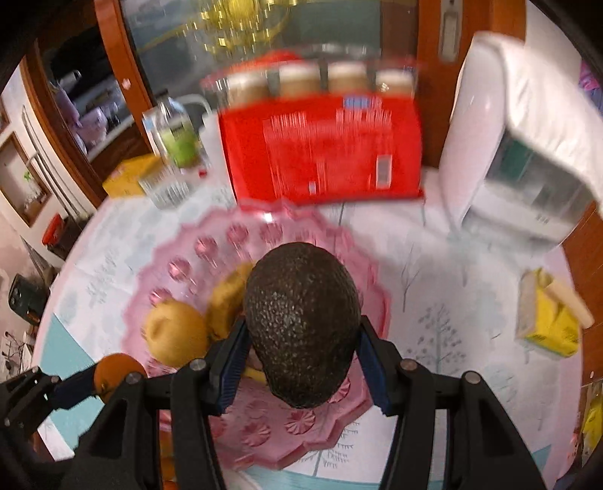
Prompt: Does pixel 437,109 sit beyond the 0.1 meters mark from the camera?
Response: Yes

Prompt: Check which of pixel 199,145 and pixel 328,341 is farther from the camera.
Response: Seen from the camera, of pixel 199,145 and pixel 328,341 the further one is pixel 199,145.

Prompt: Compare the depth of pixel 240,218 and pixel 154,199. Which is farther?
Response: Comparing how far pixel 240,218 and pixel 154,199 are from the camera, the farther is pixel 154,199.

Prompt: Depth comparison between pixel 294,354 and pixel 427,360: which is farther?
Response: Of the pair pixel 294,354 and pixel 427,360, the one farther out is pixel 427,360.

